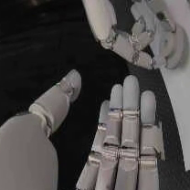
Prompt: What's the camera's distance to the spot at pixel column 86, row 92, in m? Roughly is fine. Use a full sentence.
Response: The range from the camera to the spot at pixel column 86, row 92 is 0.80 m.

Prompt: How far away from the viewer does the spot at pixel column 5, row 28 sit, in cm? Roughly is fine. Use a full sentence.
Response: The spot at pixel column 5, row 28 lies at roughly 124 cm from the camera.

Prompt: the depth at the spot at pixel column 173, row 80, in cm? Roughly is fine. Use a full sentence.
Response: The spot at pixel column 173, row 80 appears at a camera distance of 23 cm.

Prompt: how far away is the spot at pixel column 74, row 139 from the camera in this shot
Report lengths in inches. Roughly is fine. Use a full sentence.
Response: The spot at pixel column 74, row 139 lies at roughly 24 in from the camera.

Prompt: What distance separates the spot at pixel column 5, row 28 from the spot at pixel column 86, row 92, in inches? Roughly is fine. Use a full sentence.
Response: The spot at pixel column 5, row 28 and the spot at pixel column 86, row 92 are 51 in apart.

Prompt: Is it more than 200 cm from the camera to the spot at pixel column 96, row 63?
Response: Nope

